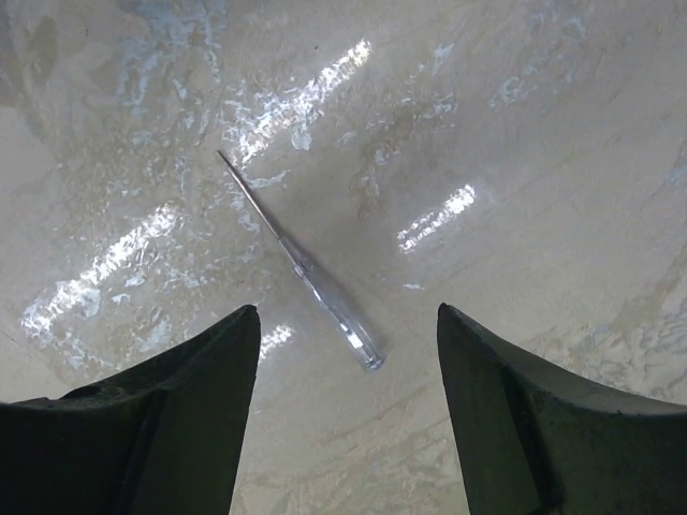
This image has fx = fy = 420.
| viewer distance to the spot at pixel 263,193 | 20.9cm |
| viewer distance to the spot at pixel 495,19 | 19.4cm |
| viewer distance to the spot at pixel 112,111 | 19.5cm |
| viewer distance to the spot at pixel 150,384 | 8.0cm |
